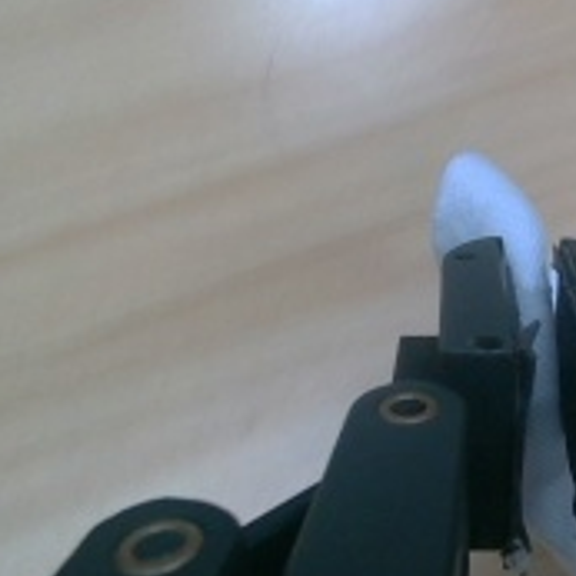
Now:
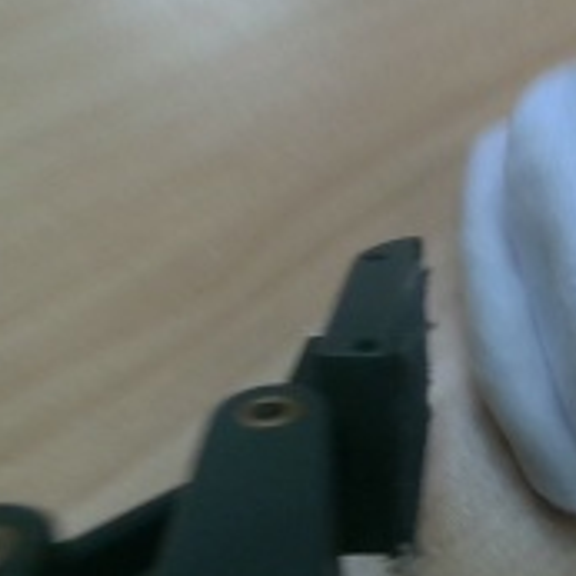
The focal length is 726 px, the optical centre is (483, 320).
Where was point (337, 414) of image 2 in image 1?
on the gripper
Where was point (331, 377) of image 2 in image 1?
on the gripper
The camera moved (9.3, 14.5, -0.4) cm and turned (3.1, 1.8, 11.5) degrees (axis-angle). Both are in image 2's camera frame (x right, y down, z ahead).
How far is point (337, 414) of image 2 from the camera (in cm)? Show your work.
Same point in image 1: it moves with the camera, so can't triangulate
Depth: about 8.0 cm
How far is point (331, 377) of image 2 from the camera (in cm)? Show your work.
Same point in image 1: it moves with the camera, so can't triangulate
Depth: about 7.9 cm
